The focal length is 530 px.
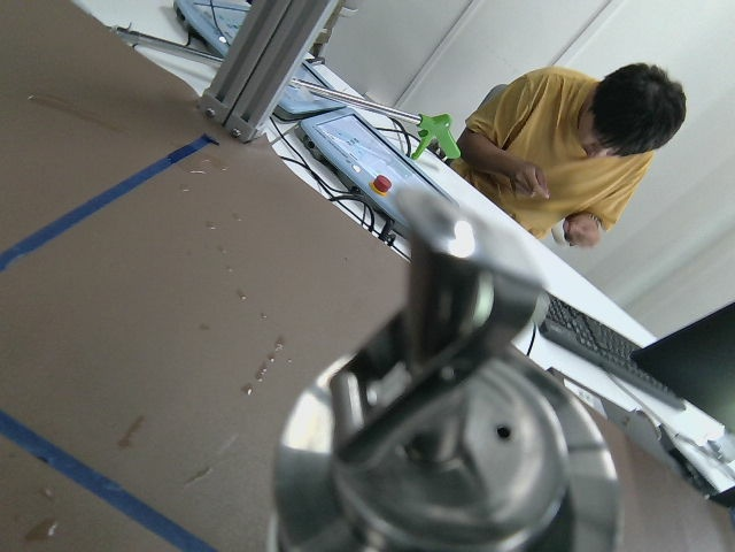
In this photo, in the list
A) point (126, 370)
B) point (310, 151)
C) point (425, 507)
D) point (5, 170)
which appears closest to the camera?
point (425, 507)

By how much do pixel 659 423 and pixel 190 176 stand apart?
3.170ft

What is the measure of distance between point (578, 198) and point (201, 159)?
53.46 inches

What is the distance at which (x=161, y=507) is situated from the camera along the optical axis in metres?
0.286

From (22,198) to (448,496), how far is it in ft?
1.143

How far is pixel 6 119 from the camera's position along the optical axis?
15.84 inches

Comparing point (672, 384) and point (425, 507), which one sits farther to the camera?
point (672, 384)

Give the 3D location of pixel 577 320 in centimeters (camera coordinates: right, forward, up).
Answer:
(42.0, 107.1, -9.3)

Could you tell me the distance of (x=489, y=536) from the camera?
161 millimetres

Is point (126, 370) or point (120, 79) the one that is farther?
point (120, 79)

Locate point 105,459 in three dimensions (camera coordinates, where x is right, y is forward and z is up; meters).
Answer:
(-0.142, 0.285, -0.099)

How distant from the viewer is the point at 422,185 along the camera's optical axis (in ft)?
3.321

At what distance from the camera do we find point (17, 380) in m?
0.285

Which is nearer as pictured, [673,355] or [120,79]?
[120,79]

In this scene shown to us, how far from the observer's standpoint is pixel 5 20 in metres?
0.479

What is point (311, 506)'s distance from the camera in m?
0.179

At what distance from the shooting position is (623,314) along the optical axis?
134.5cm

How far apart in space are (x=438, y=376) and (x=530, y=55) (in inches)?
94.35

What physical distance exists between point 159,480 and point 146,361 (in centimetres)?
7.7

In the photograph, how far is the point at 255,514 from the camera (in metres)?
0.316

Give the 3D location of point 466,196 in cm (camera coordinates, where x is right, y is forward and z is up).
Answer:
(22.5, 121.8, 17.9)

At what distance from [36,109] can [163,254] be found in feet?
0.536

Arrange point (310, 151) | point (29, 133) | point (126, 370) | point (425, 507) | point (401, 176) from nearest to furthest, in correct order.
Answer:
1. point (425, 507)
2. point (126, 370)
3. point (29, 133)
4. point (310, 151)
5. point (401, 176)
